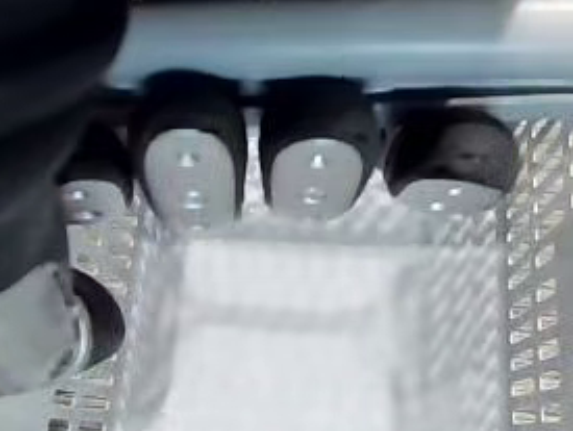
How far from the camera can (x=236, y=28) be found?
8.2 cm

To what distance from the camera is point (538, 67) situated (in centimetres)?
8.3

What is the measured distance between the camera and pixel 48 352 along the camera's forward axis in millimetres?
92

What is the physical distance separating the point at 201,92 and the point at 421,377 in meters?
0.30

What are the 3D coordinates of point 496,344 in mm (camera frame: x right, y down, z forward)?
(109, 68, 348)

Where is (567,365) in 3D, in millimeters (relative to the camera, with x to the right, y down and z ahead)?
(110, 60, 268)

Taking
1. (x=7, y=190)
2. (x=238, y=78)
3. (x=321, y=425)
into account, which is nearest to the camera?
(x=7, y=190)

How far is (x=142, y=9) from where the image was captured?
3.23 inches

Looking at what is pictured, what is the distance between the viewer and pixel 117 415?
1.101ft

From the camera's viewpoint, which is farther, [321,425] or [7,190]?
[321,425]

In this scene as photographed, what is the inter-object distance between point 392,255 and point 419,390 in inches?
2.96

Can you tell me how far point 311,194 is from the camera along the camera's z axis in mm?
91

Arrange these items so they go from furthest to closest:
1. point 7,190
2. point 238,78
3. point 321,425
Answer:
point 321,425, point 238,78, point 7,190

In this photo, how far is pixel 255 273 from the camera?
36.7 cm

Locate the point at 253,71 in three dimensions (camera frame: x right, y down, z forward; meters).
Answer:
(-0.005, -0.019, 0.084)

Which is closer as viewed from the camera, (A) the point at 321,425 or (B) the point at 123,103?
(B) the point at 123,103

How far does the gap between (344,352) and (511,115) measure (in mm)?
275

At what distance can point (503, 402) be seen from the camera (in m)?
0.34

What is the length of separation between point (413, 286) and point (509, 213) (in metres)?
0.06

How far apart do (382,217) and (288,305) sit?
0.07 metres

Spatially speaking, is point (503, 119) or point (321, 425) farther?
point (321, 425)

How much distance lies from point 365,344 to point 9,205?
30.9 centimetres

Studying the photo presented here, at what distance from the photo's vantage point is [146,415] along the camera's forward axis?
33.9 centimetres
